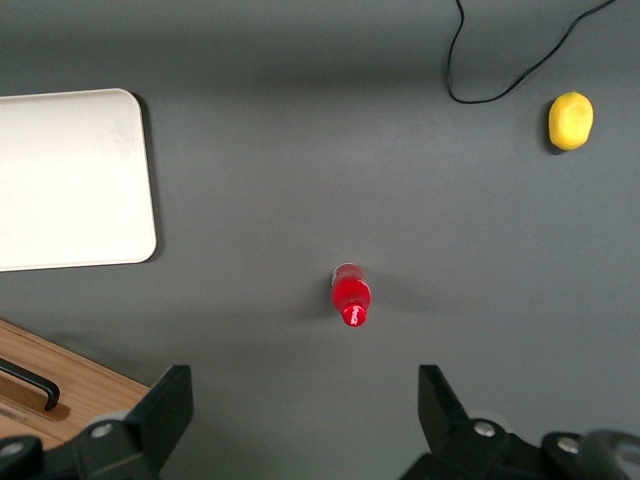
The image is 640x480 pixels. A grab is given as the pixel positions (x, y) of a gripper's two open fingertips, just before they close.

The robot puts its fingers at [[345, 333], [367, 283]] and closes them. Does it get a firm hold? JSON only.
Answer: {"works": true}

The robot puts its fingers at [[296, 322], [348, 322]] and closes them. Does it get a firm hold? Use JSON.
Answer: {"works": false, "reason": "finger_hits_object"}

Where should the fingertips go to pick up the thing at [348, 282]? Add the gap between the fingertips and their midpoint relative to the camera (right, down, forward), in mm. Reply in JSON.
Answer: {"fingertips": [[331, 307], [375, 298]], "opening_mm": 54, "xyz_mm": [34, 76, 462]}

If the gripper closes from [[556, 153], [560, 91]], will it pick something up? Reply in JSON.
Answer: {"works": true}

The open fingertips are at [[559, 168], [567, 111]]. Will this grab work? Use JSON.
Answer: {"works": false, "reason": "finger_hits_object"}

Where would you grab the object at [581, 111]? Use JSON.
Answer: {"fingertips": [[535, 130], [593, 113]]}

